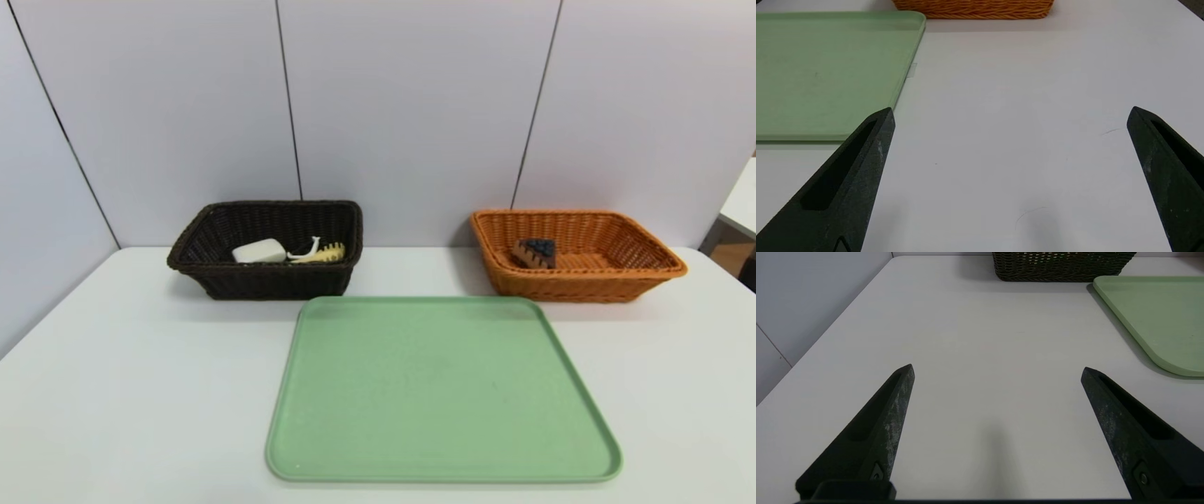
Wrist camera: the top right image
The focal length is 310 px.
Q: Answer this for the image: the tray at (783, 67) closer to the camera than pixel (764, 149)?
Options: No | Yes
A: No
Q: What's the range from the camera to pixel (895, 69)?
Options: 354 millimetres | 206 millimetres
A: 354 millimetres
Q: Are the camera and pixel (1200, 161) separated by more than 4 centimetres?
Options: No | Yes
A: Yes
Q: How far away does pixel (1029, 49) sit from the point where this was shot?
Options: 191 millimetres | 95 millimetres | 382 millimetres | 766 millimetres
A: 382 millimetres
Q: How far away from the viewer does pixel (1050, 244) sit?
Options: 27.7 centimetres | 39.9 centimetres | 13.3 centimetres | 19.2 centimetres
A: 19.2 centimetres
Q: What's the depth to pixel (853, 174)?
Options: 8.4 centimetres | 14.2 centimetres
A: 8.4 centimetres
